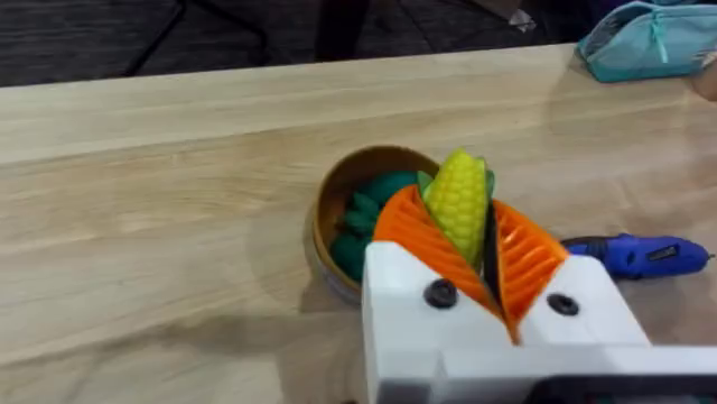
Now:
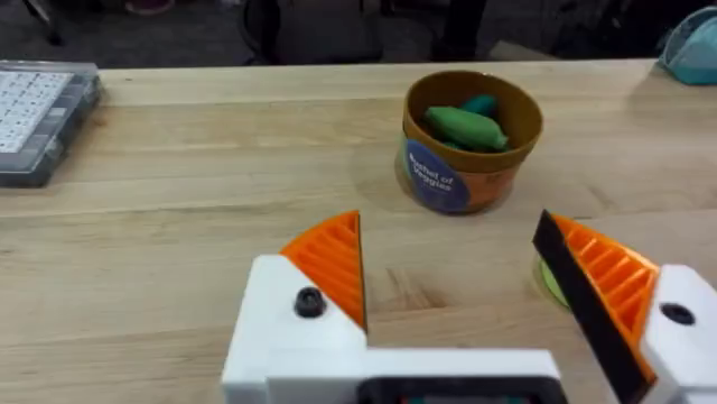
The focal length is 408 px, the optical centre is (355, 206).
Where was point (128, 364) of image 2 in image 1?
out of view
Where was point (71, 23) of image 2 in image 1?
hidden
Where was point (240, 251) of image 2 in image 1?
out of view
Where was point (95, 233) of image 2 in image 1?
out of view
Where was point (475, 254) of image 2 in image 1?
out of view
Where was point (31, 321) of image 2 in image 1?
out of view
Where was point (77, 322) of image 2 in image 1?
out of view
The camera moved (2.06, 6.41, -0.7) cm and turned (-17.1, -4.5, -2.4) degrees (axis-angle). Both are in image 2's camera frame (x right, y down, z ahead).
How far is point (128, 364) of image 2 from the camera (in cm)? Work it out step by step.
Match in image 1: out of view, so can't triangulate
Depth ≈ 34.9 cm
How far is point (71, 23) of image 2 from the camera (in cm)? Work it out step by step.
Match in image 1: hidden, so can't triangulate
Depth ≈ 199.5 cm
